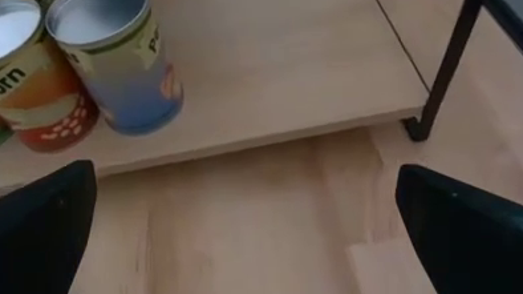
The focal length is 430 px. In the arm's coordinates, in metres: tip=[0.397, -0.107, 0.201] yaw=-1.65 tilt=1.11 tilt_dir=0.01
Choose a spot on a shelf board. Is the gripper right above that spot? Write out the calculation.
Shelf board: pixel (296, 69)
Going straight down, the gripper lands: below the image
Gap right in the image ≈ 0.029 m
Gap up in the image ≈ 0.197 m
Image right, in the arm's axes = (cos(yaw), sin(yaw)) = (cos(-1.65), sin(-1.65)) = (-0.079, -0.997)
Image up, in the arm's axes = (-sin(yaw), cos(yaw)) = (0.997, -0.079)
Move = gap right × image right + gap up × image up = 0.029 × (-0.079, -0.997) + 0.197 × (0.997, -0.079) = (0.194, -0.044) m
Goal = tip + move = (0.397, -0.107) + (0.194, -0.044) = (0.591, -0.151) m
Distance to move = √(0.194² + (-0.044)²) = 0.199 m
Lined up (within 0.02 m)? 0.199 ≥ 0.02, so no
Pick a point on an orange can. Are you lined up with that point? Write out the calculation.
Orange can: pixel (4, 53)
Going straight down, the gripper lands: below the image
Gap right in the image ≈ -0.151 m
Gap up in the image ≈ 0.143 m
Image right, in the arm's axes = (cos(yaw), sin(yaw)) = (cos(-1.65), sin(-1.65)) = (-0.079, -0.997)
Image up, in the arm's axes = (-sin(yaw), cos(yaw)) = (0.997, -0.079)
Move = gap right × image right + gap up × image up = -0.151 × (-0.079, -0.997) + 0.143 × (0.997, -0.079) = (0.154, 0.139) m
Goal = tip + move = (0.397, -0.107) + (0.154, 0.139) = (0.551, 0.032) m
Distance to move = √(0.154² + 0.139²) = 0.207 m
Lined up (within 0.02 m)? 0.207 ≥ 0.02, so no
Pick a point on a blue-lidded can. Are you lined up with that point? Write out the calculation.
Blue-lidded can: pixel (101, 21)
Going straight down, the gripper lands: below the image
Gap right in the image ≈ -0.093 m
Gap up in the image ≈ 0.163 m
Image right, in the arm's axes = (cos(yaw), sin(yaw)) = (cos(-1.65), sin(-1.65)) = (-0.079, -0.997)
Image up, in the arm's axes = (-sin(yaw), cos(yaw)) = (0.997, -0.079)
Move = gap right × image right + gap up × image up = -0.093 × (-0.079, -0.997) + 0.163 × (0.997, -0.079) = (0.170, 0.080) m
Goal = tip + move = (0.397, -0.107) + (0.170, 0.080) = (0.567, -0.027) m
Distance to move = √(0.170² + 0.080²) = 0.188 m
Lined up (within 0.02 m)? 0.188 ≥ 0.02, so no
